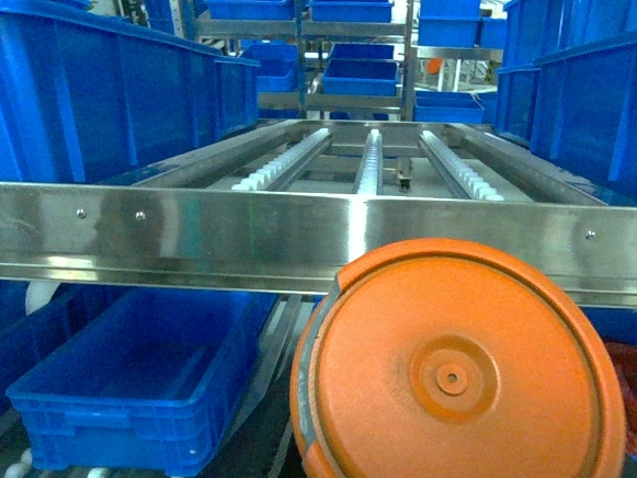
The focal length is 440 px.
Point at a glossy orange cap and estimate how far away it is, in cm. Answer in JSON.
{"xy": [456, 395], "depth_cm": 6.4}
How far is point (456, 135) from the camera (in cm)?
113.0
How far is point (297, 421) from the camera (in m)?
0.066
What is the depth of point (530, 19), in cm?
94.5
